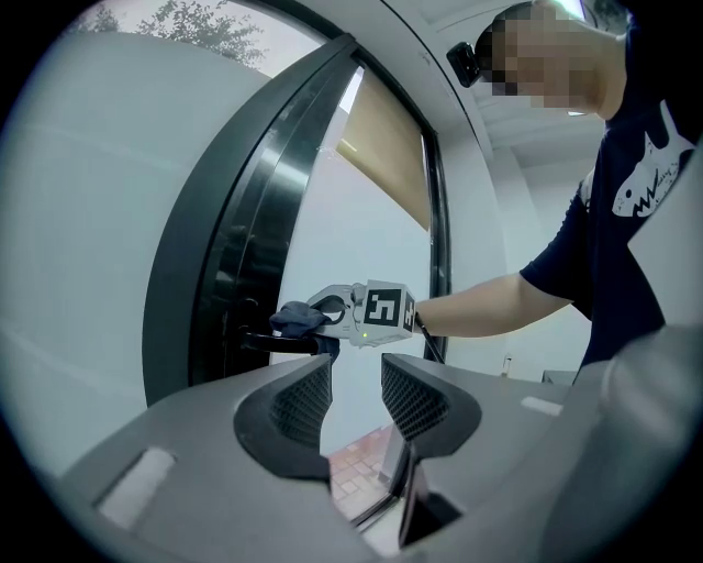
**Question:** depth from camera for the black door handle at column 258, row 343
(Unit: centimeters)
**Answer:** 20.7 centimeters.

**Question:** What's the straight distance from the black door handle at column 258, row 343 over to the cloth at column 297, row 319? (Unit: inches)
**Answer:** approx 2.7 inches

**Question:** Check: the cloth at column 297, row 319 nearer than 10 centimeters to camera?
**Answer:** no

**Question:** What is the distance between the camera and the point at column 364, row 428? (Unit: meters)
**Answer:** The depth is 0.412 meters.

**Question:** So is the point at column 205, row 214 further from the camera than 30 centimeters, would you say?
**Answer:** no

